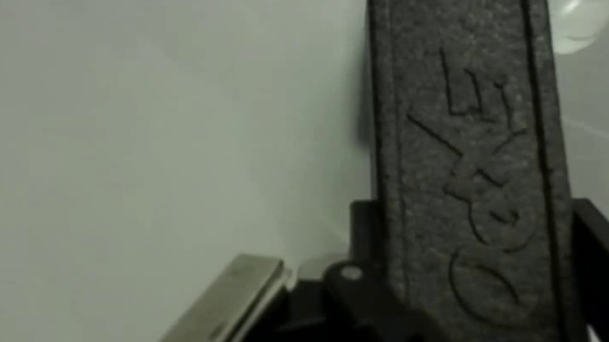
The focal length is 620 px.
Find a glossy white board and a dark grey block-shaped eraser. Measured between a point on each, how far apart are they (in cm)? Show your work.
Glossy white board: pixel (80, 124), depth ≈ 23.6 cm
Dark grey block-shaped eraser: pixel (470, 124), depth ≈ 15.5 cm
Difference in the image plane ≈ 13.5 cm
Depth difference = 23.6 − 15.5 = 8.1 cm
Total distance = √(difference in the image plane² + depth difference²) = √(13.5² + 8.1²) = 15.7 cm
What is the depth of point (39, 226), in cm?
23.6
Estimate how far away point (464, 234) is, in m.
0.149
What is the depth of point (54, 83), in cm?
23.6
